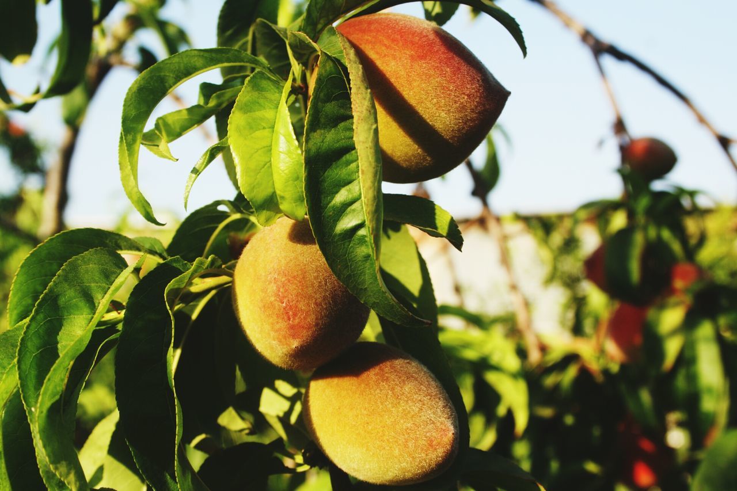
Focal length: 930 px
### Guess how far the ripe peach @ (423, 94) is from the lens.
It's 14.2 inches away.

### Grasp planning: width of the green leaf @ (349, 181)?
Around 1.1 inches across.

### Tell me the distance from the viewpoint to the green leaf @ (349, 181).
The depth is 13.7 inches.

